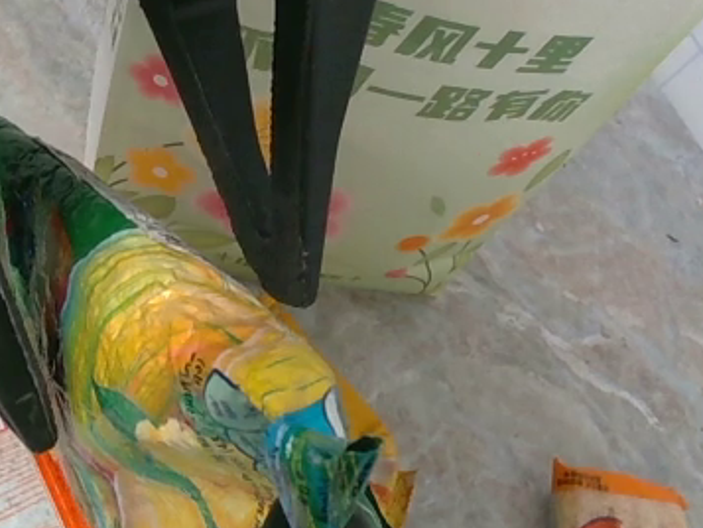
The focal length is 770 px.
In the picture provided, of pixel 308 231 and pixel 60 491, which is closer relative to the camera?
pixel 308 231

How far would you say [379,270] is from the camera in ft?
1.299

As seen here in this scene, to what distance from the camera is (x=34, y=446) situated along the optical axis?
0.114 meters

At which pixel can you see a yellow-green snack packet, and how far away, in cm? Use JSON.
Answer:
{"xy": [164, 369], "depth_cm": 9.3}

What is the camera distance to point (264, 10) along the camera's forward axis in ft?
0.770

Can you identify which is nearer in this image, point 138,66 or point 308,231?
point 308,231

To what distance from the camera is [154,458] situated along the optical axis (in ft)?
0.337

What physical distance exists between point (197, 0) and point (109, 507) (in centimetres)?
9.5

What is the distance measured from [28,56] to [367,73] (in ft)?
0.932

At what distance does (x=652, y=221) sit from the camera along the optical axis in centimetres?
57.9

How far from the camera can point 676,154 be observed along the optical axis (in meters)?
0.638

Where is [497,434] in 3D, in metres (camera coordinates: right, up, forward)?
(0.079, -0.093, 0.428)

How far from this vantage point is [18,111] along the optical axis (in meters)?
0.423

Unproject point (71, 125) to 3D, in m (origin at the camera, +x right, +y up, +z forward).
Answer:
(-0.160, 0.080, 0.431)

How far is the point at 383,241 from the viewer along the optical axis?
14.33 inches

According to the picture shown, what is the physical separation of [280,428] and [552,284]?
1.468 ft

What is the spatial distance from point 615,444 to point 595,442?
0.54 inches

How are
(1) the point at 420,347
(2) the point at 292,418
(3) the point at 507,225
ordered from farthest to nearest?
(3) the point at 507,225 → (1) the point at 420,347 → (2) the point at 292,418
